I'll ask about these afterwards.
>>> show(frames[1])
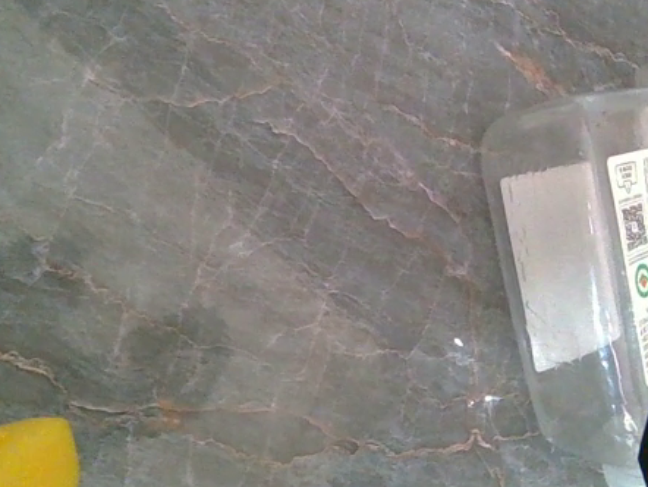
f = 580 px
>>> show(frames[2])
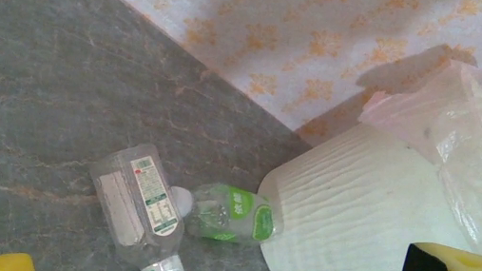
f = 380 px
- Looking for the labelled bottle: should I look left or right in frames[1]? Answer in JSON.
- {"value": "right"}
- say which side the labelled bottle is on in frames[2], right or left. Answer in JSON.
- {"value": "left"}
